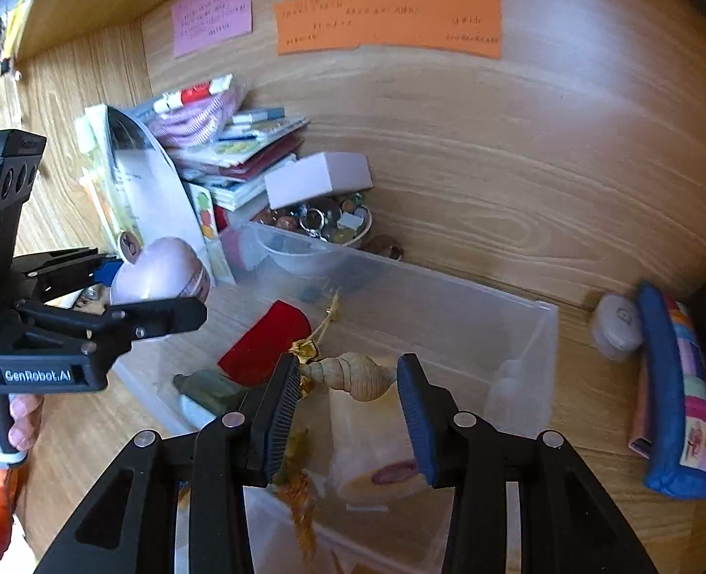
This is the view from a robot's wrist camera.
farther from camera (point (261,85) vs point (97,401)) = point (261,85)
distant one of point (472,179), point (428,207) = point (428,207)
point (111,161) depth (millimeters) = 165
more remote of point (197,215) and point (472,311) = point (197,215)
